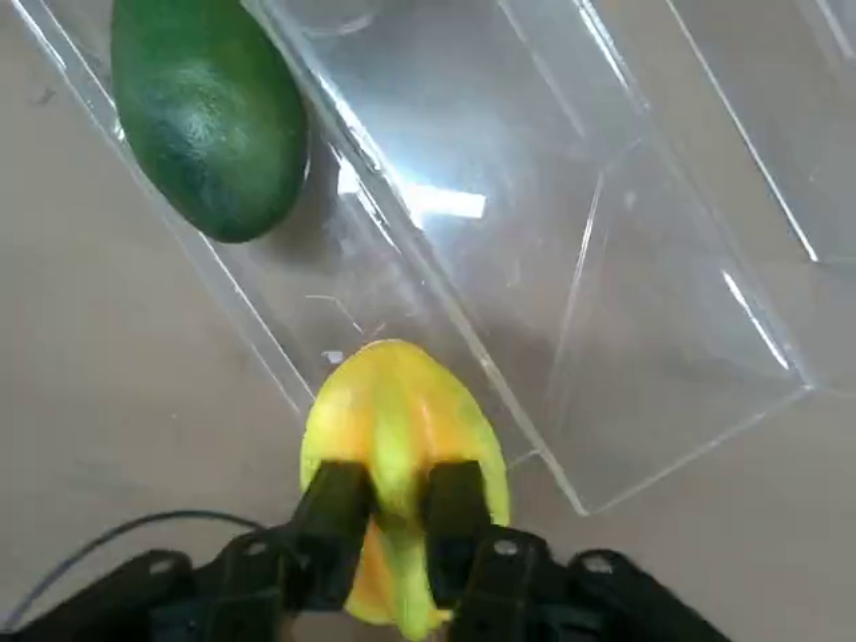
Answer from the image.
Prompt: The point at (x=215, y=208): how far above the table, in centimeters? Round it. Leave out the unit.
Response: 8

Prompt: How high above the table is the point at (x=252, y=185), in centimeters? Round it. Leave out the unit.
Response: 8

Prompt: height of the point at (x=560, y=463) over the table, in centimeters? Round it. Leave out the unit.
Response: 0

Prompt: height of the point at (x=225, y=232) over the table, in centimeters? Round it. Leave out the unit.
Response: 7

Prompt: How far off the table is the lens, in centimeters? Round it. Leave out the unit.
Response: 24

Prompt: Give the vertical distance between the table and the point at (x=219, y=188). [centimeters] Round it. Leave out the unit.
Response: 8

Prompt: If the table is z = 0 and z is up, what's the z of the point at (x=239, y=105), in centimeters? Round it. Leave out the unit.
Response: 8

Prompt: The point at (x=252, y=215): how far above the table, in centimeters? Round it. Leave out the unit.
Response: 7

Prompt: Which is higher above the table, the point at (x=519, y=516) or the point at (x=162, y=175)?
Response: point at (x=162, y=175)

